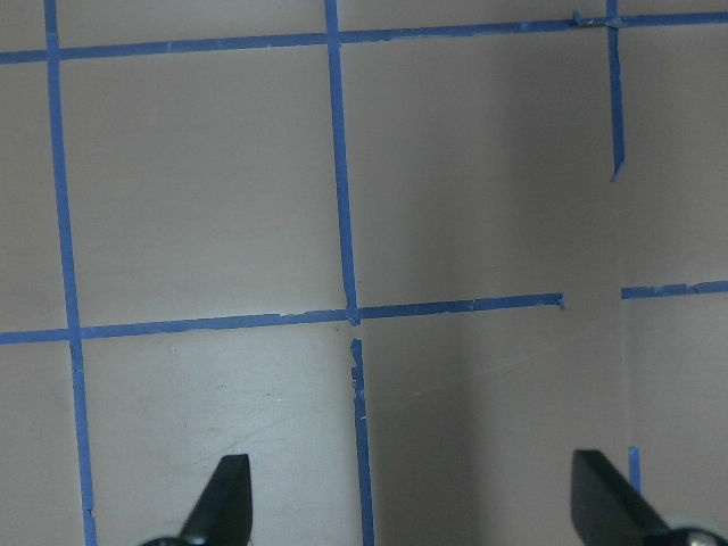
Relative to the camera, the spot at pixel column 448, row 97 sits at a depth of 456 mm.
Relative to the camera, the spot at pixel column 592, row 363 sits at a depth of 464 mm.
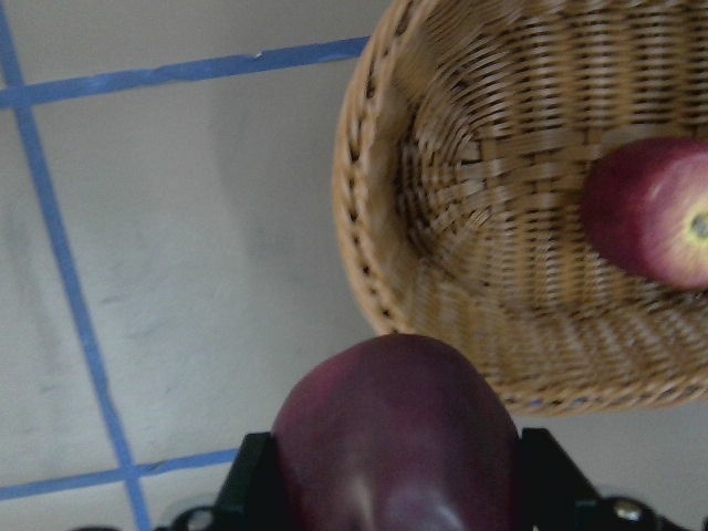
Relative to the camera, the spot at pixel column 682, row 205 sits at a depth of 240 mm.
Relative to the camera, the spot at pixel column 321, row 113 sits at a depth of 286 mm.
